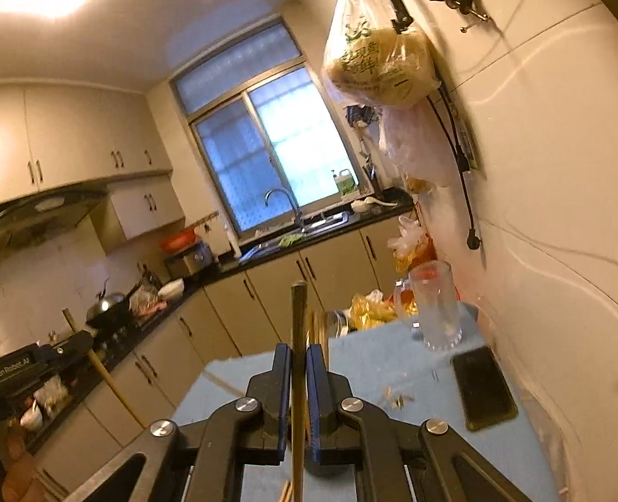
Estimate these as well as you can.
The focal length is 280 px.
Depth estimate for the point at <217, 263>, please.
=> 2.10m
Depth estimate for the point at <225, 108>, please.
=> 2.04m
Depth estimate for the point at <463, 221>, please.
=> 0.70m
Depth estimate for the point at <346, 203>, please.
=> 1.99m
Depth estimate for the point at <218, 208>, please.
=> 2.17m
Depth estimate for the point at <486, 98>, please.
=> 0.33m
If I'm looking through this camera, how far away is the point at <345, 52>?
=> 0.44m
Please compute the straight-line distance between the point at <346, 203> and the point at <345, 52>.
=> 1.56m
